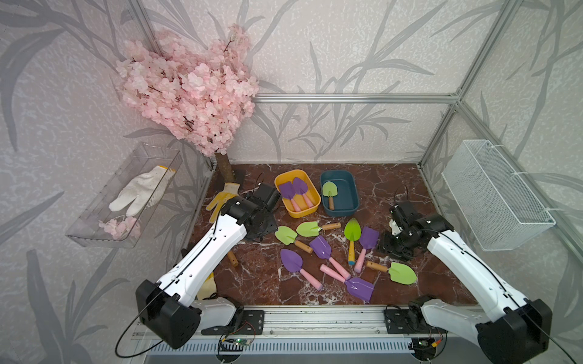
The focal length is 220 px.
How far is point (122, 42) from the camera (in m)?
0.69
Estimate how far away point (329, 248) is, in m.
0.91
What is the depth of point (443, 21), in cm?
77.4
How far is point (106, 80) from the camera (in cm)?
64.0
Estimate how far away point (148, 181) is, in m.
0.73
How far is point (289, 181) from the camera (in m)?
1.13
